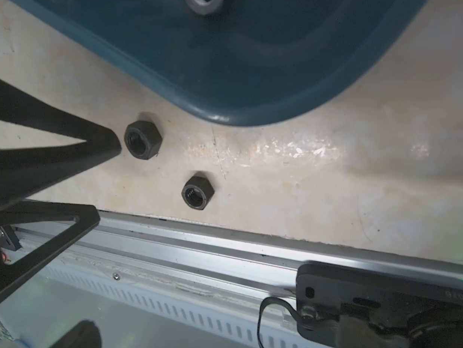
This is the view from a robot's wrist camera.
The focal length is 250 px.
(1) Imagine wiping the image blank with a sideways stroke beginning at the left border. Does the black nut located at <143, 139> vanish ahead of the centre point?
Solution: yes
(2) With the camera held level facing south, which way from centre lies the black nut located at <143, 139>, west or east?
Solution: east
